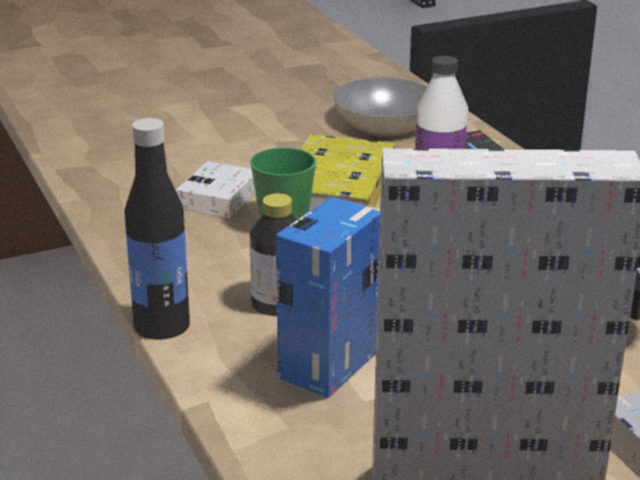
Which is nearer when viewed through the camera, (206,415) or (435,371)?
(435,371)

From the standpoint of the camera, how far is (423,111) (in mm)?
1445

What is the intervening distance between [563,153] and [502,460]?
0.267 m

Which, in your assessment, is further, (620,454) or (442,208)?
(620,454)

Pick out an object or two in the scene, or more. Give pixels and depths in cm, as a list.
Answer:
- box [327,295]: 111.4 cm

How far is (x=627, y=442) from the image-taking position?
3.528ft

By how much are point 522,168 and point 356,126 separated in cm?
81.3

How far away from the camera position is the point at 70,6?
7.357ft

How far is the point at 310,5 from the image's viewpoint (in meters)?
2.253

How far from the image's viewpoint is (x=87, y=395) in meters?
2.223

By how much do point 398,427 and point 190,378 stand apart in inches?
11.10

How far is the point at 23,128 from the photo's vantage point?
1742 mm

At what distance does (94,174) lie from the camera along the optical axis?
1608 mm

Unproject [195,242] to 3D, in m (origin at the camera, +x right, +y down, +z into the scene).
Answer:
(-0.149, 0.003, 1.444)

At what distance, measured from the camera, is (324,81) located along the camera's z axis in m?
1.910

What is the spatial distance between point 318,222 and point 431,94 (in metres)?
0.362

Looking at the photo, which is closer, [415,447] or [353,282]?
[415,447]

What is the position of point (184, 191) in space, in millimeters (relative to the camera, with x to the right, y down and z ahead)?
(-169, -61, 1505)
